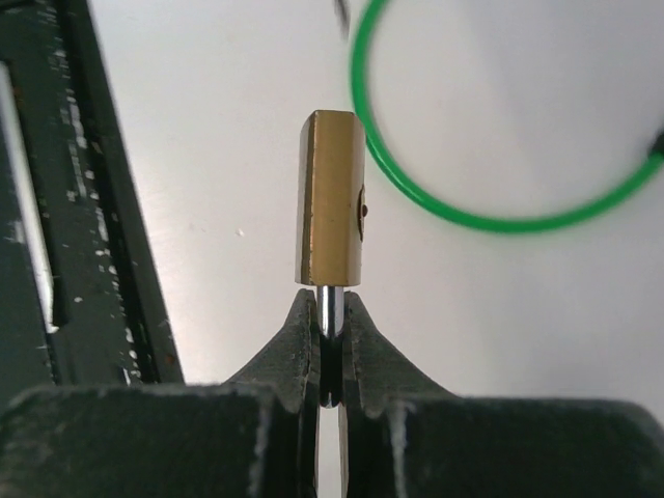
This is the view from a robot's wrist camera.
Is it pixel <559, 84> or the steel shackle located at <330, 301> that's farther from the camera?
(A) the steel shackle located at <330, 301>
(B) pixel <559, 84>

B

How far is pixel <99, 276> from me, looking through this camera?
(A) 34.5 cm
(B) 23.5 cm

A

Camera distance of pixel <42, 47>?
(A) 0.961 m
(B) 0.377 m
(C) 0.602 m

B

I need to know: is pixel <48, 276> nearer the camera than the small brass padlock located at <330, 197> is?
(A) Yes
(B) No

B

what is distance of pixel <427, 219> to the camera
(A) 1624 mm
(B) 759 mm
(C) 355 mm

C

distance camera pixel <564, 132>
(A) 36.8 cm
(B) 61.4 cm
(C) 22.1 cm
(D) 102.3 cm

A

